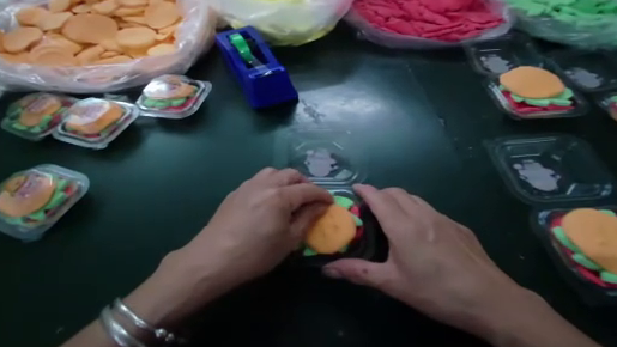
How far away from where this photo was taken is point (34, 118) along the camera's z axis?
0.429 meters

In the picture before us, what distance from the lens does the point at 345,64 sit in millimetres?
526

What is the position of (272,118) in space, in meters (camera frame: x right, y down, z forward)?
(-0.048, -0.096, 0.486)

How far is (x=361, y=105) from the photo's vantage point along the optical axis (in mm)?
452

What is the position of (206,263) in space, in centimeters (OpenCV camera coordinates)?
(-6.6, 7.3, 26.1)

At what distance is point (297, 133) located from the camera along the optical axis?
0.410 m

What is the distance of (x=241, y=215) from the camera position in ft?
0.915

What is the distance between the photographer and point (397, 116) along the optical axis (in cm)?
44.0

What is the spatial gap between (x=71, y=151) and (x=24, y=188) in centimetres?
9.6

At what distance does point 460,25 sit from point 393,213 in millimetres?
377

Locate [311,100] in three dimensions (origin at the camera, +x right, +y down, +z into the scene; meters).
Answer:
(0.004, -0.124, 0.465)

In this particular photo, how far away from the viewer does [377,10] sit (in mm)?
484

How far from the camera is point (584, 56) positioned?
46.9cm

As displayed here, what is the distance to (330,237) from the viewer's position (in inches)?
12.73
